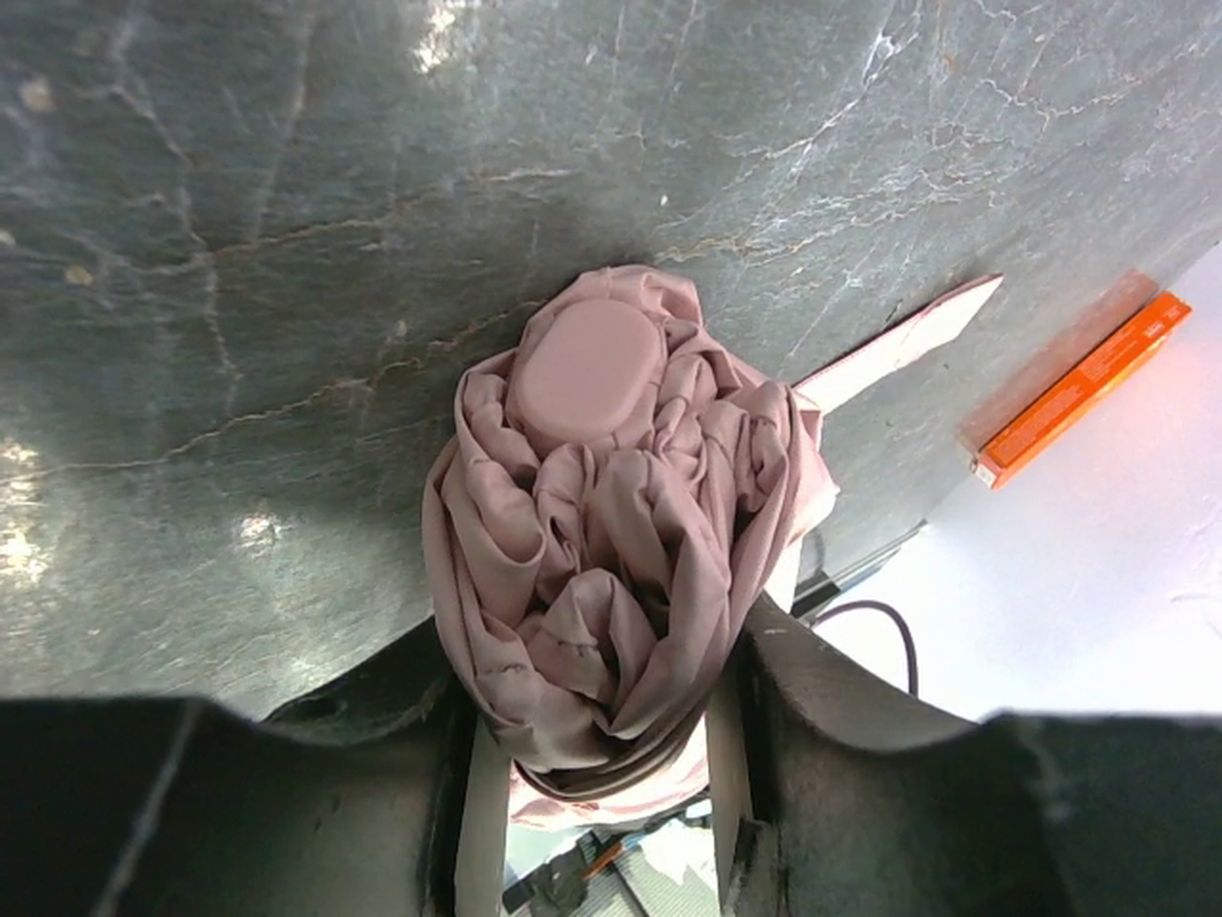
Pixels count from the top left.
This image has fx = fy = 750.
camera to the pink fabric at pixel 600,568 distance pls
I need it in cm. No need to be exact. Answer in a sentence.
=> From the lens, the pink fabric at pixel 600,568 is about 9 cm away.
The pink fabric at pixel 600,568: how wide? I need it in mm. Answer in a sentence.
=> In reality, the pink fabric at pixel 600,568 is 44 mm wide.
